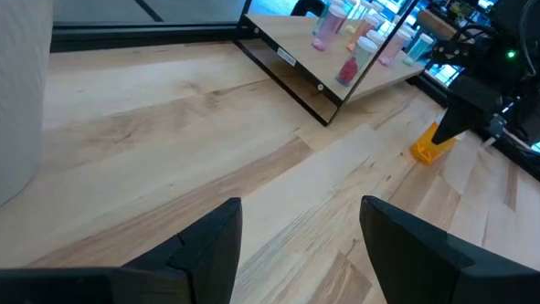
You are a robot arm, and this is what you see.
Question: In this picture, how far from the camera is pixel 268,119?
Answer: 360 millimeters

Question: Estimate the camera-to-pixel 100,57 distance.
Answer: 312 millimeters

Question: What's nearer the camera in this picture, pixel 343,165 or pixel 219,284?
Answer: pixel 219,284

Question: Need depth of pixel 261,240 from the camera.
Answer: 242 millimeters

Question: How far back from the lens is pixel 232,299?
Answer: 201 millimeters

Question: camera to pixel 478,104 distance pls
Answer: 329 millimeters

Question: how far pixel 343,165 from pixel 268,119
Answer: 107 millimeters

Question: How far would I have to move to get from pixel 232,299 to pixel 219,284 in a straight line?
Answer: 142 millimeters

